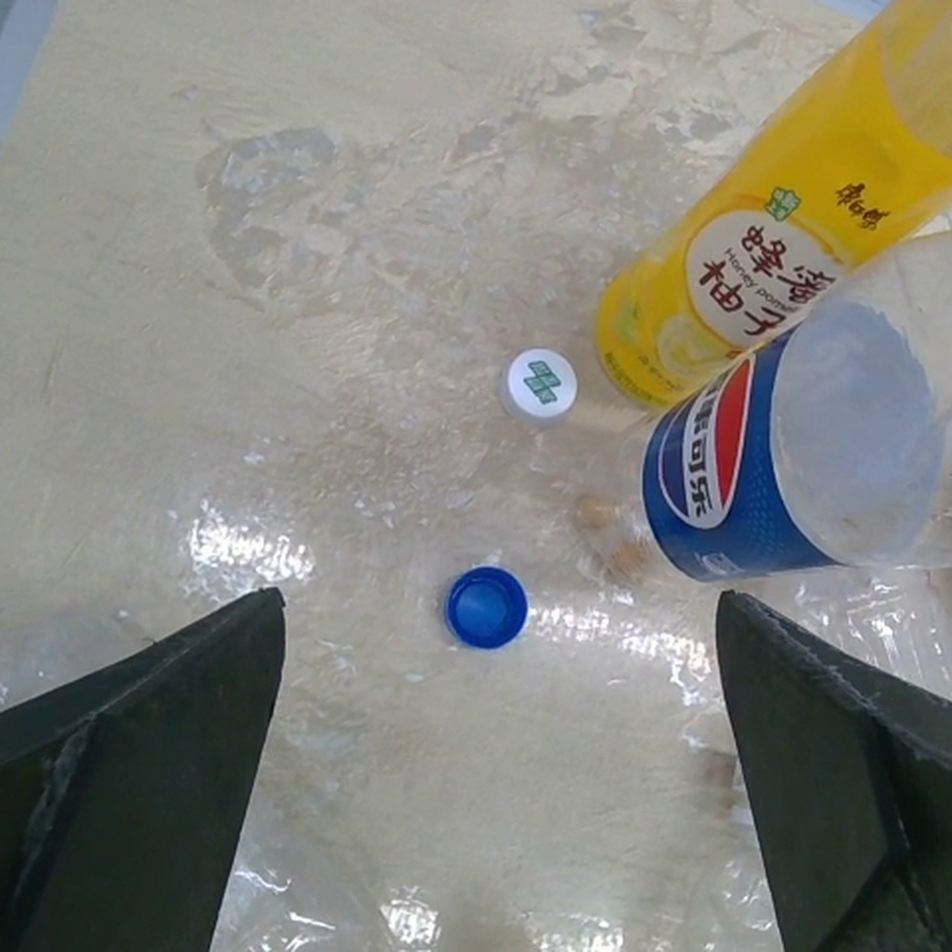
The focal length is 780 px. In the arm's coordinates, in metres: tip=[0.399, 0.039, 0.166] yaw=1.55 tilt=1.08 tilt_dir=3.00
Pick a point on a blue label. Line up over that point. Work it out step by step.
Blue label: at (718, 516)
Going straight down, the gripper lands at: (427, 636)
Error right in the image ≈ 0.068 m
Error up in the image ≈ 0.028 m
Image right, in the arm's axes = (cos(yaw), sin(yaw)) = (cos(1.55), sin(1.55)) = (0.021, 1.000)
Image up, in the arm's axes = (-sin(yaw), cos(yaw)) = (-1.000, 0.021)
Move = error right · image right + error up · image up = 0.068 · (0.021, 1.000) + 0.028 · (-1.000, 0.021) = (-0.027, 0.069) m
Goal = tip + move = (0.399, 0.039) + (-0.027, 0.069) = (0.372, 0.108) m
Length of the move = √((-0.027)² + 0.069²) = 0.074 m
Lined up to begin with (within 0.02 m)? 0.074 ≥ 0.02, so no
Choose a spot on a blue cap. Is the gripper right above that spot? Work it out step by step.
Blue cap: at (484, 609)
Going straight down, the gripper lands at: (427, 636)
Error right in the image ≈ 0.022 m
Error up in the image ≈ 0.009 m
Image right, in the arm's axes = (cos(yaw), sin(yaw)) = (cos(1.55), sin(1.55)) = (0.021, 1.000)
Image up, in the arm's axes = (-sin(yaw), cos(yaw)) = (-1.000, 0.021)
Move = error right · image right + error up · image up = 0.022 · (0.021, 1.000) + 0.009 · (-1.000, 0.021) = (-0.009, 0.022) m
Goal = tip + move = (0.399, 0.039) + (-0.009, 0.022) = (0.390, 0.061) m
Length of the move = √((-0.009)² + 0.022²) = 0.024 m
Lined up (within 0.02 m)? 0.024 ≥ 0.02, so no
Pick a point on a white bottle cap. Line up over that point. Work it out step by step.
White bottle cap: at (538, 381)
Going straight down, the gripper lands at: (427, 636)
Error right in the image ≈ 0.040 m
Error up in the image ≈ 0.099 m
Image right, in the arm's axes = (cos(yaw), sin(yaw)) = (cos(1.55), sin(1.55)) = (0.021, 1.000)
Image up, in the arm's axes = (-sin(yaw), cos(yaw)) = (-1.000, 0.021)
Move = error right · image right + error up · image up = 0.040 · (0.021, 1.000) + 0.099 · (-1.000, 0.021) = (-0.098, 0.042) m
Goal = tip + move = (0.399, 0.039) + (-0.098, 0.042) = (0.301, 0.081) m
Length of the move = √((-0.098)² + 0.042²) = 0.107 m
Lined up to begin with (within 0.02 m)? 0.107 ≥ 0.02, so no
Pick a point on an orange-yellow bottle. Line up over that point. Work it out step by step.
Orange-yellow bottle: at (945, 84)
Going straight down, the gripper lands at: (427, 636)
Error right in the image ≈ 0.089 m
Error up in the image ≈ 0.108 m
Image right, in the arm's axes = (cos(yaw), sin(yaw)) = (cos(1.55), sin(1.55)) = (0.021, 1.000)
Image up, in the arm's axes = (-sin(yaw), cos(yaw)) = (-1.000, 0.021)
Move = error right · image right + error up · image up = 0.089 · (0.021, 1.000) + 0.108 · (-1.000, 0.021) = (-0.106, 0.091) m
Goal = tip + move = (0.399, 0.039) + (-0.106, 0.091) = (0.293, 0.130) m
Length of the move = √((-0.106)² + 0.091²) = 0.140 m
Lined up to begin with (within 0.02 m)? 0.140 ≥ 0.02, so no
